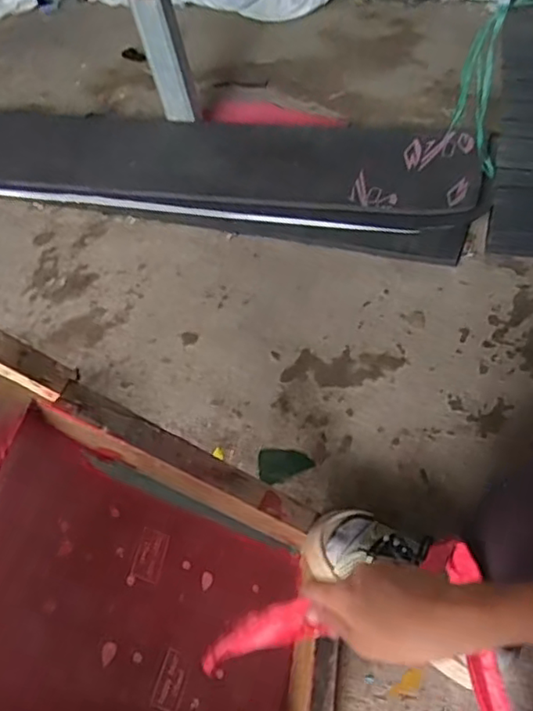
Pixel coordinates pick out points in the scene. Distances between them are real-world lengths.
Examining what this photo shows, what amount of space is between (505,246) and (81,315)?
71.3 centimetres

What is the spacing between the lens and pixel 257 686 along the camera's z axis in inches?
22.36

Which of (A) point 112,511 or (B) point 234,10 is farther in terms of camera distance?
(B) point 234,10

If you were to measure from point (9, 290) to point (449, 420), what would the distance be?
795 millimetres

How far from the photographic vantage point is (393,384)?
85.1 cm

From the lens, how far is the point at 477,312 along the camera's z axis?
918mm

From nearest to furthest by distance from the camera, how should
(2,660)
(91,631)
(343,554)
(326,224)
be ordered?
1. (2,660)
2. (91,631)
3. (343,554)
4. (326,224)

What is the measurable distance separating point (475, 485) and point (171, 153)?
2.945 ft

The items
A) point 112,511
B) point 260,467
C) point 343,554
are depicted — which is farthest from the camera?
point 260,467

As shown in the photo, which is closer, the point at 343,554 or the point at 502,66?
the point at 343,554

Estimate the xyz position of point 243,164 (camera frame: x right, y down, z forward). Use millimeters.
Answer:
(-35, -364, 1188)

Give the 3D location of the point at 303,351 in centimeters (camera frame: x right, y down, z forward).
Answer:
(6.2, -0.4, 91.6)

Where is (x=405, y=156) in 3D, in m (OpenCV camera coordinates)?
(0.269, -0.373, 1.130)

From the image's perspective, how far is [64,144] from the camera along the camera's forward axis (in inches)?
53.65

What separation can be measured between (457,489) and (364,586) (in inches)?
15.62

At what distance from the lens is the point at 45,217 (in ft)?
4.127

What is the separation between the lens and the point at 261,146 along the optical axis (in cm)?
122.7

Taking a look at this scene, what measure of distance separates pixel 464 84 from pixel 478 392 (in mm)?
517

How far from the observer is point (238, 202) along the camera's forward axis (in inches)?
44.26

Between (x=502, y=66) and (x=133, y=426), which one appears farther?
(x=502, y=66)

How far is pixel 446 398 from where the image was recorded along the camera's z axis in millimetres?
822

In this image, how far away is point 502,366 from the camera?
83.9 centimetres

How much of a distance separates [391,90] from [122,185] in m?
0.673
